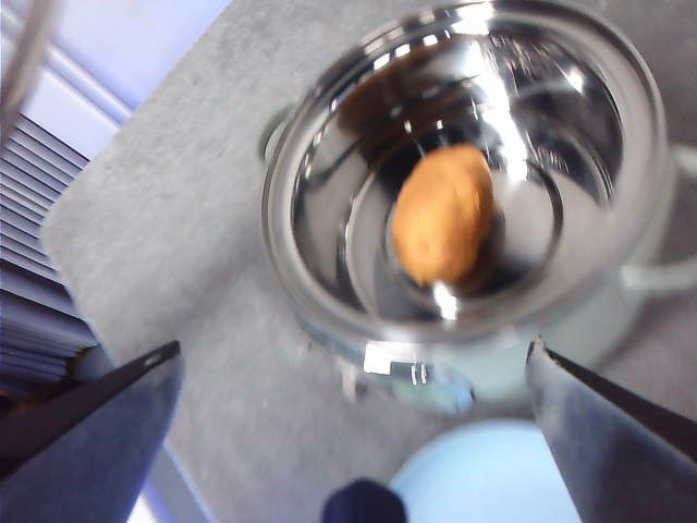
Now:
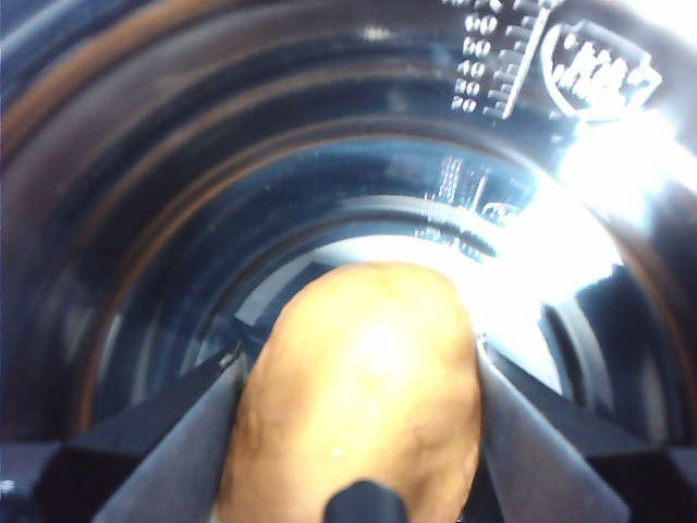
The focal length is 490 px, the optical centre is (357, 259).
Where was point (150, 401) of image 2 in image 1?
on the gripper
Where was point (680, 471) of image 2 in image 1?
on the gripper
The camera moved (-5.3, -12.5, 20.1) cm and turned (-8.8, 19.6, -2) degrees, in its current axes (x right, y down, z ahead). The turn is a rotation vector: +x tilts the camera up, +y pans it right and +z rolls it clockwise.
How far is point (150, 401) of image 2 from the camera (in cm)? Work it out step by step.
Same point in image 1: it moves with the camera, so can't triangulate
Estimated depth ≈ 9.5 cm
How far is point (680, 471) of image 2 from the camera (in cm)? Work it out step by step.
Same point in image 1: it moves with the camera, so can't triangulate
Estimated depth ≈ 6.5 cm
